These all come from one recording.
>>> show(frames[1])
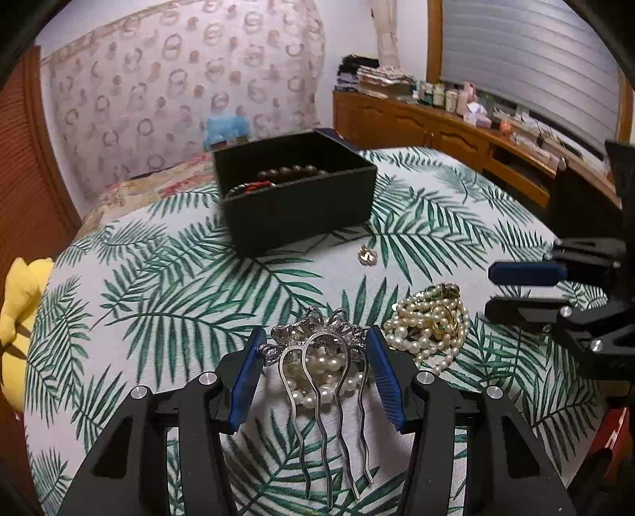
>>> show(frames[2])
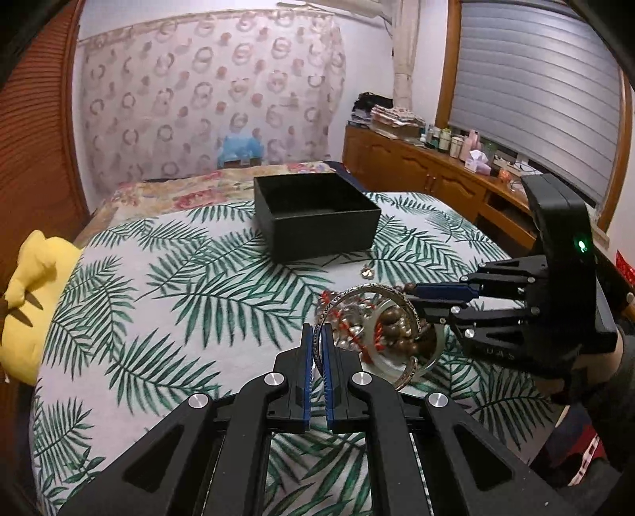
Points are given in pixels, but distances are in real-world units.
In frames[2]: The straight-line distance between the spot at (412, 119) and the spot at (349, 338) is 189.5 centimeters.
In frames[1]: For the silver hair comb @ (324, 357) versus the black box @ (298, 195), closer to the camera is the silver hair comb.
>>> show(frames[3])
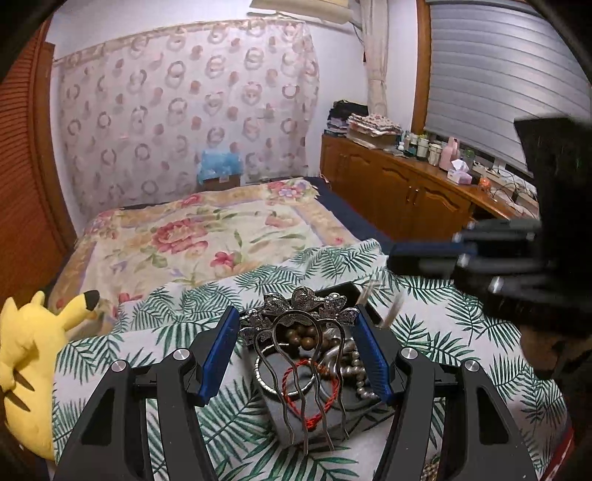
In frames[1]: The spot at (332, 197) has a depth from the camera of 18.9 centimeters.
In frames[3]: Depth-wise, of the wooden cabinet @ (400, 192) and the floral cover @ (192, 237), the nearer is the floral cover.
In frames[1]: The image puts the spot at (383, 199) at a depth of 25.5 centimeters.
